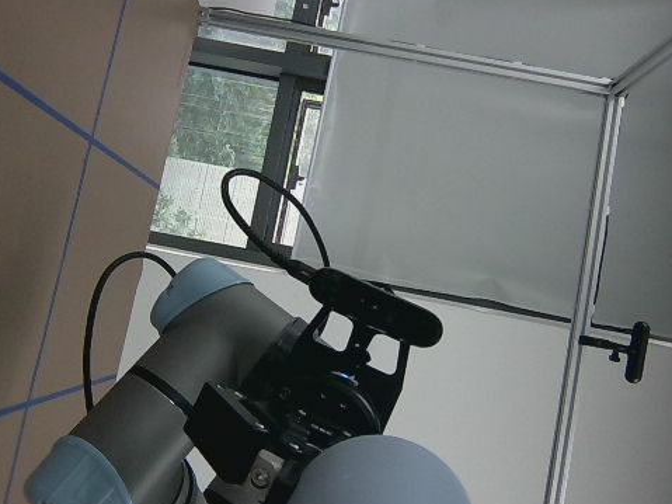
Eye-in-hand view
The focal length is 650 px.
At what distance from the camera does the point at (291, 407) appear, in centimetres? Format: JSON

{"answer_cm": 40}

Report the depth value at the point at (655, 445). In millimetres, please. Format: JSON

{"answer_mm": 2466}

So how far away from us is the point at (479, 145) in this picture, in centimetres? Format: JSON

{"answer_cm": 264}

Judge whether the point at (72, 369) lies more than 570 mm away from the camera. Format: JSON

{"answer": true}

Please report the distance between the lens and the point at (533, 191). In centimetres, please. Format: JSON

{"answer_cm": 262}

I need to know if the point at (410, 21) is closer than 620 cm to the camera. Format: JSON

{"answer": true}

